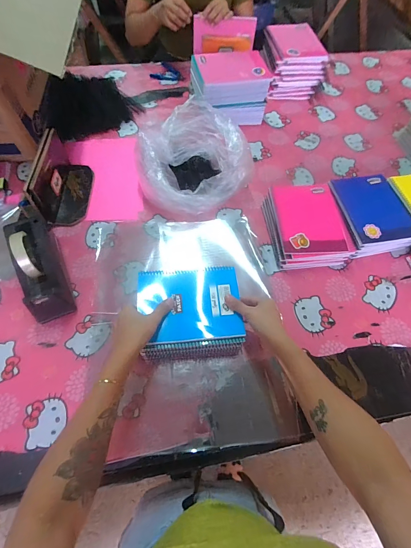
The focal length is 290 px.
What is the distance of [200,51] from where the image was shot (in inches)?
39.35

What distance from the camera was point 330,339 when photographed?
599mm

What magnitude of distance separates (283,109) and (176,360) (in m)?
0.879

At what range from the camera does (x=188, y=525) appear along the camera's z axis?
1.143 ft

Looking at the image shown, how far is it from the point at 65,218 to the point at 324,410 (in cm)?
69.1

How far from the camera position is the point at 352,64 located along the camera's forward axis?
3.569 ft

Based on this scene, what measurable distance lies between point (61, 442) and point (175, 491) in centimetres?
36.6

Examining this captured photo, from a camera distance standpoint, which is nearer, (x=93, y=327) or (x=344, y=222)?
(x=93, y=327)

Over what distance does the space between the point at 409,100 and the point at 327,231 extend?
2.402 ft

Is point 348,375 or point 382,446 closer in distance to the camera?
point 382,446

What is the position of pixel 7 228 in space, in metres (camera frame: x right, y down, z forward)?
(-0.407, -0.093, 0.593)

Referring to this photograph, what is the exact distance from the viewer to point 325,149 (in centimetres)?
87.5

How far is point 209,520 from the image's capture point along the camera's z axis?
13.84 inches

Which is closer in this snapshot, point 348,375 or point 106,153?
point 348,375

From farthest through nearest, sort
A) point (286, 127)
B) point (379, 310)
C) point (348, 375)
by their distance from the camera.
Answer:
point (286, 127)
point (379, 310)
point (348, 375)

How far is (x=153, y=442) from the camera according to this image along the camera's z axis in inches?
20.17

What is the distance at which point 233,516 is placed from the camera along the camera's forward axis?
0.354 metres

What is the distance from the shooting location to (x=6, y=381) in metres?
0.545

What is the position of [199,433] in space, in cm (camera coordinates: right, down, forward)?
(-1.1, 28.6, 51.7)

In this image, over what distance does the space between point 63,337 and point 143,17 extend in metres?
1.086

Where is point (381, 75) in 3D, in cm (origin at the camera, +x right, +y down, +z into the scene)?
(66.0, -74.1, 107.8)

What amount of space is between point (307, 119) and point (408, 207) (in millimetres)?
453

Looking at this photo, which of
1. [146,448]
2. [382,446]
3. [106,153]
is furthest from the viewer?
[106,153]
